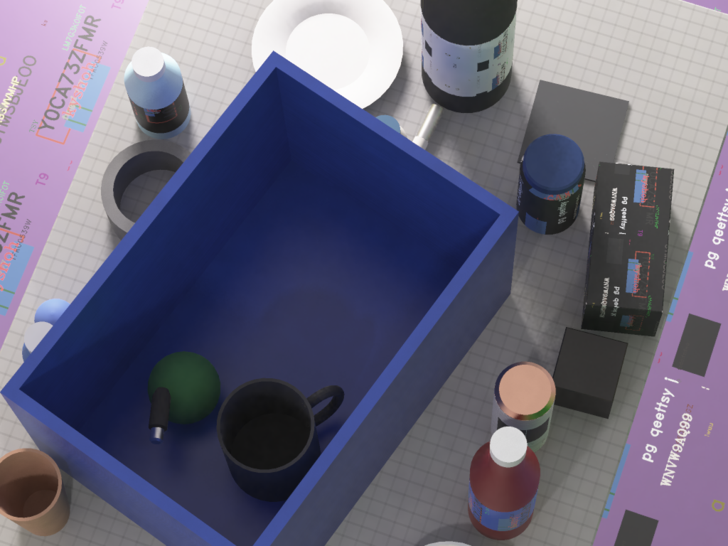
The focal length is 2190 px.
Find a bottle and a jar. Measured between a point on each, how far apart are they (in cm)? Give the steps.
Bottle: at (503, 485), depth ≈ 183.4 cm
Jar: at (550, 184), depth ≈ 197.3 cm
Offset across the image ≈ 26.3 cm
Depth offset = 197.3 - 183.4 = 13.9 cm
Straight-line distance = √(offset across the image² + depth offset²) = √(26.3² + 13.9²) = 29.7 cm
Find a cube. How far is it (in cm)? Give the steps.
Pixel: (588, 372)
Opposite edges: (556, 364), (618, 381)
Apparent span = √((618 - 556)² + (381 - 364)²) = 64 px
Real span ≈ 5.7 cm
Distance from the camera = focal length × real span / apparent span = 2190 × 5.7 / 64 = 195.0 cm
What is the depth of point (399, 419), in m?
1.945
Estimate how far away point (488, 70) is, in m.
2.041
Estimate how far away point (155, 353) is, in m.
2.053
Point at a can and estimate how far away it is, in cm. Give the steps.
Pixel: (524, 402)
Opposite edges: (493, 400), (552, 411)
Apparent span = √((552 - 493)² + (411 - 400)²) = 60 px
Real span ≈ 5.1 cm
Distance from the camera = focal length × real span / apparent span = 2190 × 5.1 / 60 = 186.2 cm
